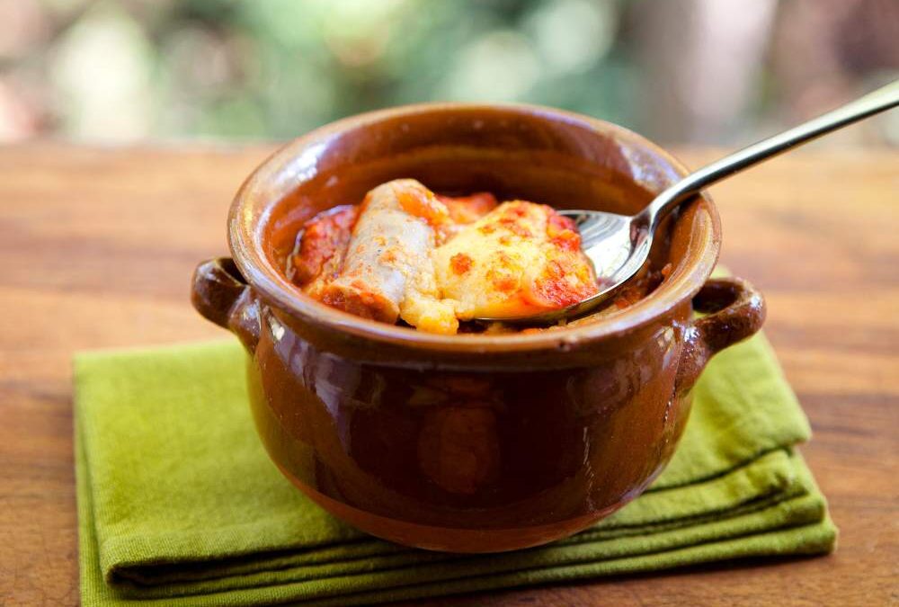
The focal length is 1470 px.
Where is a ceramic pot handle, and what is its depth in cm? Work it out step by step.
Location: (718, 324)
Edge pixels: (676, 388), (748, 282)
Apparent size = sqrt((748 - 676)^2 + (388 - 282)^2) = 128 px
Physical size: about 3.4 cm
Depth = focal length * physical size / apparent size = 1470 * 3.4 / 128 = 39.0 cm
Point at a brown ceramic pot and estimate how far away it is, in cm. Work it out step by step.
Location: (472, 392)
Edge pixels: (193, 302), (751, 334)
Apparent size = sqrt((751 - 193)^2 + (334 - 302)^2) = 559 px
Physical size: about 14.0 cm
Depth = focal length * physical size / apparent size = 1470 * 14.0 / 559 = 36.8 cm
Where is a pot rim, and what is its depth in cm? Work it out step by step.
Location: (354, 325)
Edge pixels: (228, 228), (714, 264)
Apparent size = sqrt((714 - 228)^2 + (264 - 228)^2) = 487 px
Physical size: about 12.0 cm
Depth = focal length * physical size / apparent size = 1470 * 12.0 / 487 = 36.2 cm
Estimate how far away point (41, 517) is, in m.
0.414
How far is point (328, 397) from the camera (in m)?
0.362
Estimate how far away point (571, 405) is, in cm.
35.5
